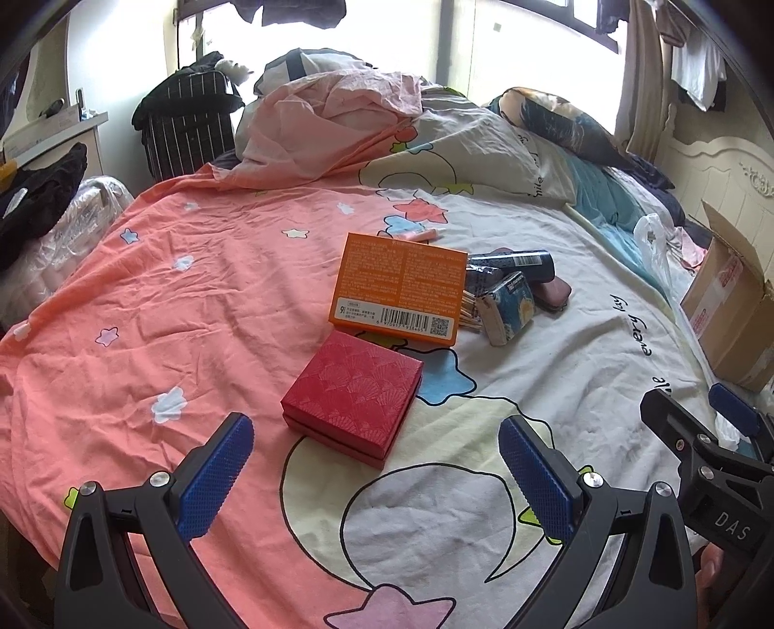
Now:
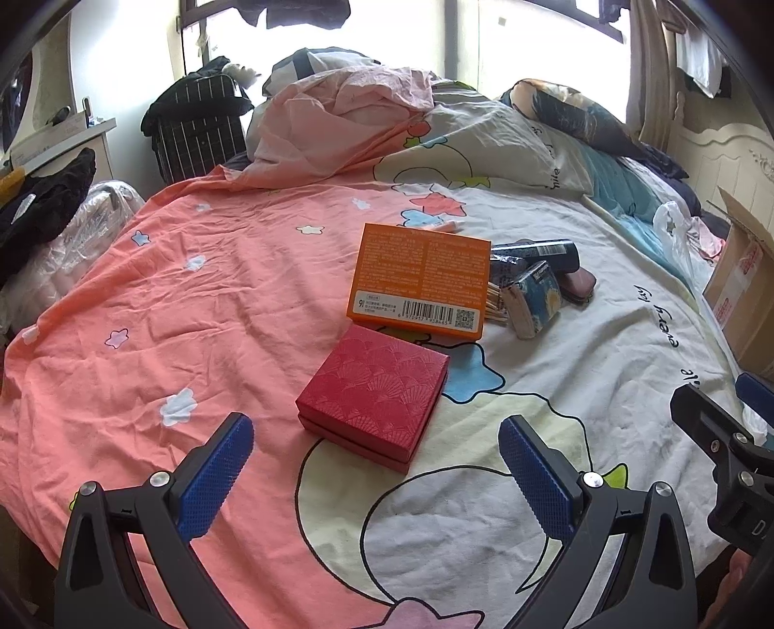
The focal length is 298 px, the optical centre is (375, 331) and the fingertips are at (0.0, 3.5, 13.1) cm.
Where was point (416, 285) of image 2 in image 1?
[394, 294]
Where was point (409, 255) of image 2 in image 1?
[388, 265]
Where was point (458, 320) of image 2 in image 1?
[433, 327]
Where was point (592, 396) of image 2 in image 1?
[560, 402]
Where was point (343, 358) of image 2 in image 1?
[325, 362]
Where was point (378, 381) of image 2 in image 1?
[356, 383]
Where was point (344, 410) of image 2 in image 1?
[325, 410]
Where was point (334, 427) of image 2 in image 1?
[316, 426]
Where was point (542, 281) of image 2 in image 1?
[515, 291]
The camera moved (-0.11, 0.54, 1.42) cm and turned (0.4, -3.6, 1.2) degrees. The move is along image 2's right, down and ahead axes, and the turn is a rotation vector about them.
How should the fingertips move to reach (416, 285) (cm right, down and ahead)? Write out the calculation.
Match in image 1: (394, 294)
Lens distortion: small
With the camera's turn undone = (394, 294) rotated by (-0.4, 3.6, -1.2) degrees = (412, 295)
Disparity in y = 295 - 285 = 10 px
Pixels from centre = 295 - 331 = -36 px
Depth = (focal length · move down - pixels from centre · move ahead) / disparity = (298 · 0.54 - (-36) · 1.42) / 10 = (160.92 - (-51.12)) / 10 = 212.04 / 10 = 21.2 cm
Right of the camera = (x - centre x) · depth / focal length = (416 - 375) · 21.2 / 298 = 2.9 cm
Down from the camera = (y - centre y) · depth / focal length = (285 - 331) · 21.2 / 298 = -3.3 cm
From the fingertips = (right, down, depth) - fingertips = (2.9, -3.3, 21.2) - (0.0, 3.5, 13.1) = (2.9, -6.8, 8.1) cm
Between the fingers? no
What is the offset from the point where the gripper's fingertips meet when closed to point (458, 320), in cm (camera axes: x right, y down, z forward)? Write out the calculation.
Match in image 1: (433, 327)
Lens distortion: small
With the camera's turn undone = (433, 327) rotated by (-0.4, 3.6, -1.2) degrees = (453, 328)
Disparity in y = 328 - 320 = 8 px, too small to triangulate
Depth by eye ≈ 20.3 cm
Right of the camera ≈ 5.8 cm
Down from the camera ≈ -0.8 cm
From the fingertips = (right, down, depth) - fingertips = (5.8, -0.8, 20.3) - (0.0, 3.5, 13.1) = (5.8, -4.3, 7.2) cm
Between the fingers? no
